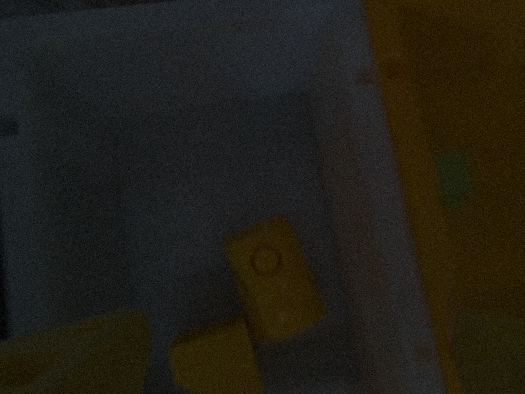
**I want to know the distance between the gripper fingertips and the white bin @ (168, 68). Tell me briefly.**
11.2 cm away.

